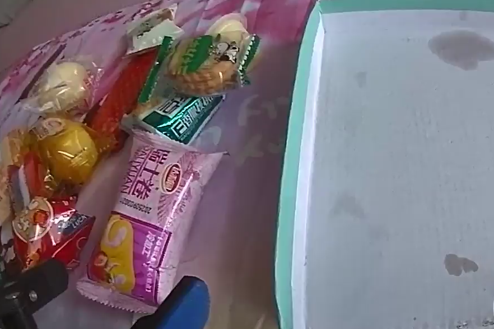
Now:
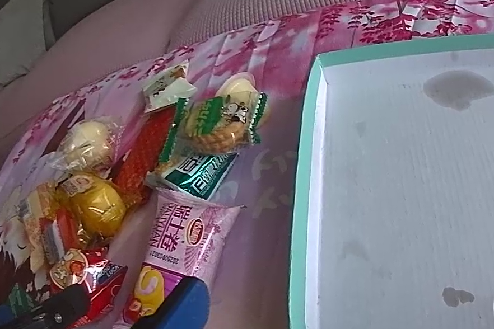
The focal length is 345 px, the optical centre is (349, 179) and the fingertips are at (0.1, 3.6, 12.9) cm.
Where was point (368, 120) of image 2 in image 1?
[369, 70]
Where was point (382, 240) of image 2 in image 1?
[381, 197]
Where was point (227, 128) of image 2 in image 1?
[215, 67]
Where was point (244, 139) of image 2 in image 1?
[232, 80]
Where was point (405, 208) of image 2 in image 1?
[406, 165]
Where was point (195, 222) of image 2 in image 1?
[172, 167]
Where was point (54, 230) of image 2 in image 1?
[20, 177]
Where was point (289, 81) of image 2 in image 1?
[284, 28]
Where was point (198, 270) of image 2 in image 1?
[172, 221]
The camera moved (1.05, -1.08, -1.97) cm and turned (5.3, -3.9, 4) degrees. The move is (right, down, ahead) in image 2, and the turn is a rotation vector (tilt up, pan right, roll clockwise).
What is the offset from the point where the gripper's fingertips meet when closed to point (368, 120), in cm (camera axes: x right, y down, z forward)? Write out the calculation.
Same point in image 1: (369, 70)
Lens distortion: too large to triangulate
Depth: about 25.5 cm
Right of the camera = (x - centre x) * depth / focal length = (368 - 349) * 25.5 / 345 = 1.4 cm
Down from the camera = (y - centre y) * depth / focal length = (120 - 179) * 25.5 / 345 = -4.4 cm
From the fingertips = (right, down, depth) - fingertips = (1.4, -4.4, 25.5) - (0.1, 3.6, 12.9) = (1.3, -8.0, 12.6) cm
Between the fingers? no
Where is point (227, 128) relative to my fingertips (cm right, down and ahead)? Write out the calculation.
Same point in image 1: (215, 67)
Lens distortion: too large to triangulate
Depth: about 22.5 cm
Right of the camera: about -8.4 cm
Down from the camera: about -3.5 cm
From the fingertips = (right, down, depth) - fingertips = (-8.4, -3.5, 22.5) - (0.1, 3.6, 12.9) = (-8.5, -7.1, 9.6) cm
Between the fingers? no
